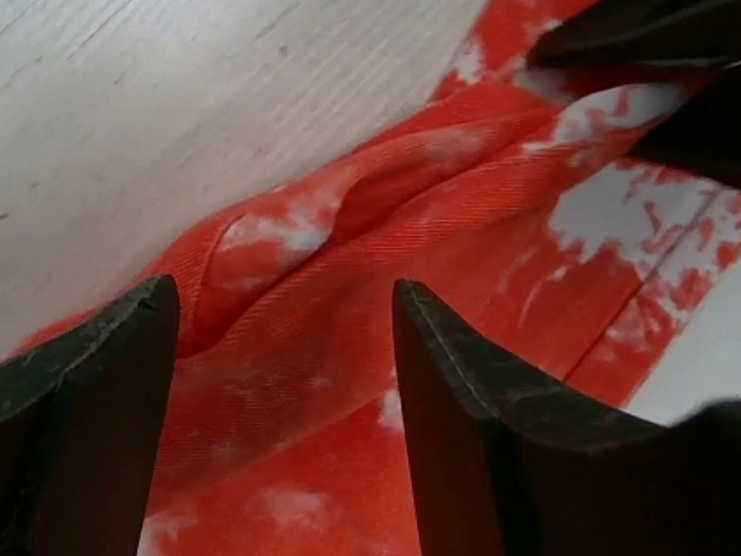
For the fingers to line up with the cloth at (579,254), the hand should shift 101 millimeters right.
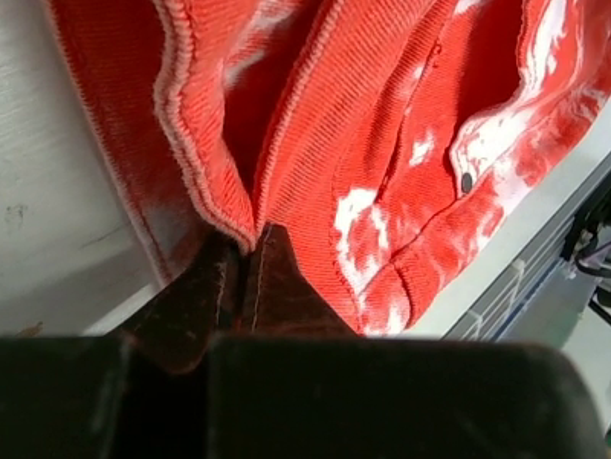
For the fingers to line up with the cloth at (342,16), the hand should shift 17 millimeters right.
